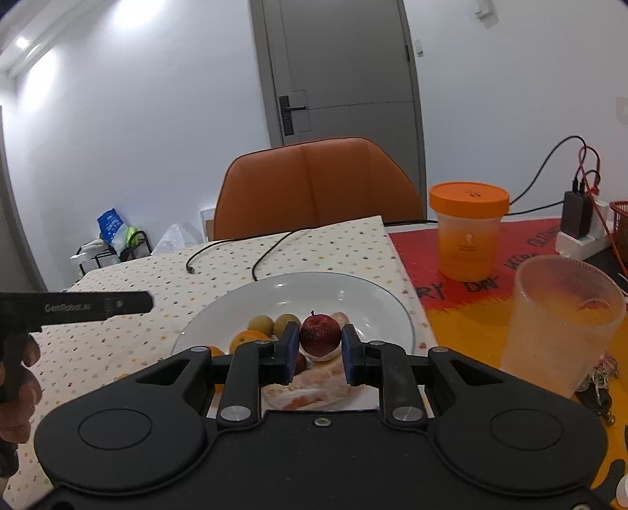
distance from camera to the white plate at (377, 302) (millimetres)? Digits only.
260

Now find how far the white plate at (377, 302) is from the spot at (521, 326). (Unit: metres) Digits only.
0.136

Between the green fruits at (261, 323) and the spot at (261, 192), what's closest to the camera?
green fruits at (261, 323)

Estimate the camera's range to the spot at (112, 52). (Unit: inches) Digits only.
46.3

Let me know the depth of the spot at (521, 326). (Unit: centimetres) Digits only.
14.2

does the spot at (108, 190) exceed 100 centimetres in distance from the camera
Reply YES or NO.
YES

